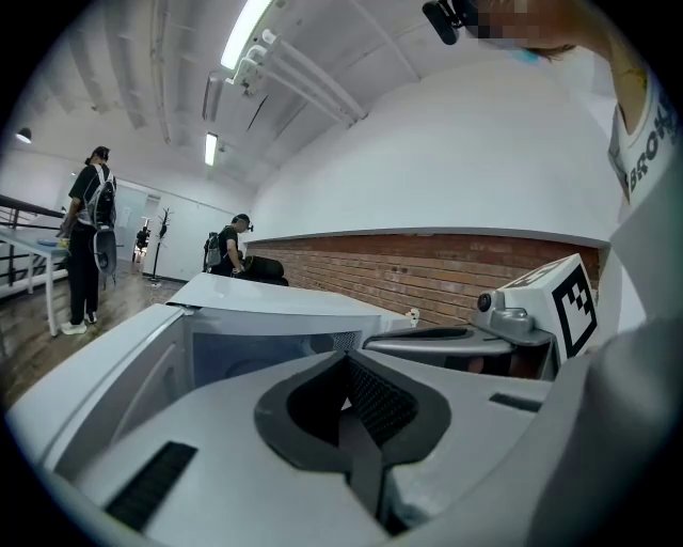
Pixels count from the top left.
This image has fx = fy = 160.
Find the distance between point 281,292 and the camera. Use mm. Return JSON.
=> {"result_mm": 362}
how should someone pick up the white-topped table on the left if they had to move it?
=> clear it, then lift by the frame
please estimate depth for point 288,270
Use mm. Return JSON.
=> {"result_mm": 2030}
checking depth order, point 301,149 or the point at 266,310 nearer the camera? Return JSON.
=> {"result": "point at 266,310"}
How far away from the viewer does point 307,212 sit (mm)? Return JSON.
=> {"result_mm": 1702}
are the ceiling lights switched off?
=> no, they're on
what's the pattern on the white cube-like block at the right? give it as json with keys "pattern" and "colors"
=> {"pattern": "square blocky marker", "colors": ["black", "white"]}
